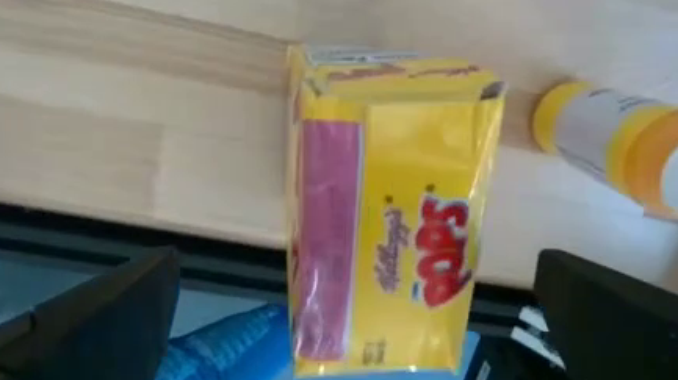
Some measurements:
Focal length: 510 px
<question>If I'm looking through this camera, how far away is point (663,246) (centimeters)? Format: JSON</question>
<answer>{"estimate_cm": 26.2}</answer>
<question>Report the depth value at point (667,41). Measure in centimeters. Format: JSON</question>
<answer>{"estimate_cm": 22.5}</answer>
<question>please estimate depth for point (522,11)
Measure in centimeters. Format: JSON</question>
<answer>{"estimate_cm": 21.4}</answer>
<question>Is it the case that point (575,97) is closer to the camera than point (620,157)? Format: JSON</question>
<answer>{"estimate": false}</answer>
